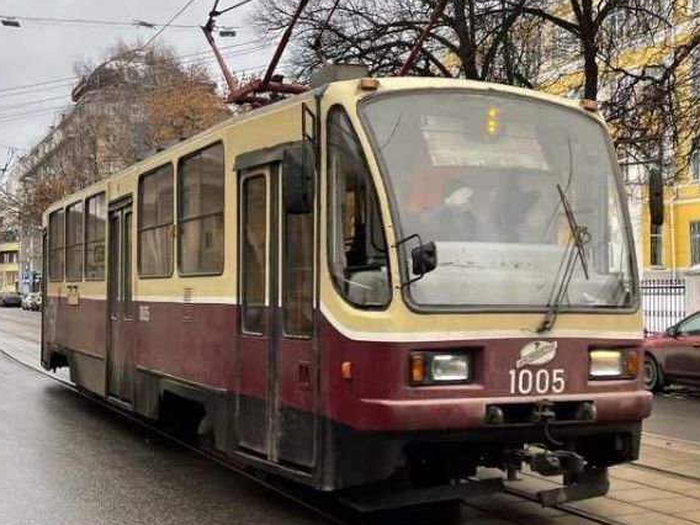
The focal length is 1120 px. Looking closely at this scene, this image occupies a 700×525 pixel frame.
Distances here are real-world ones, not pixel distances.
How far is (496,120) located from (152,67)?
61387 mm

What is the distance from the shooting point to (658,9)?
20060mm

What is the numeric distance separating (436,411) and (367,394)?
1.40ft

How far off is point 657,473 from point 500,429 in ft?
11.0

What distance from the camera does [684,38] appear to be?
71.8ft

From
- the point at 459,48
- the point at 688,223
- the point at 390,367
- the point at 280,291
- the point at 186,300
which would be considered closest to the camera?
the point at 390,367

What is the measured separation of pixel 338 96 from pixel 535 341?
6.63 ft

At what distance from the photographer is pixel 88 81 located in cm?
6987

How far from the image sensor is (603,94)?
30.0 meters

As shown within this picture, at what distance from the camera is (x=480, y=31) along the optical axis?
26.1m

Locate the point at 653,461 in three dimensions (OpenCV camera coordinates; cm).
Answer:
(283, 186, 1025)

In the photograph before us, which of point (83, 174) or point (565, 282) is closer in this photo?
point (565, 282)

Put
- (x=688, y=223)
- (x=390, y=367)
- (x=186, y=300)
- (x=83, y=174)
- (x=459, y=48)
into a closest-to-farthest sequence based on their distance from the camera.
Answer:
(x=390, y=367)
(x=186, y=300)
(x=459, y=48)
(x=688, y=223)
(x=83, y=174)

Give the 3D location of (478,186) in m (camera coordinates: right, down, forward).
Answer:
(0.83, -0.49, 7.11)

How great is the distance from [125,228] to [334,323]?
231 inches

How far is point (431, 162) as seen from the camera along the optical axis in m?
7.08

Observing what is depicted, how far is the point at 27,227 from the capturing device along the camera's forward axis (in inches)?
3148

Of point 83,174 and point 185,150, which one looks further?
point 83,174

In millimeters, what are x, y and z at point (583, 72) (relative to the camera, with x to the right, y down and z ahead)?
(5397, -4407, 25409)

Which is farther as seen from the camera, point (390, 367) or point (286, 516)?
point (286, 516)

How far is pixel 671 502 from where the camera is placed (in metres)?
8.31

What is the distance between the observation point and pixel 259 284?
26.9 feet

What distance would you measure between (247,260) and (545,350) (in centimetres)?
254
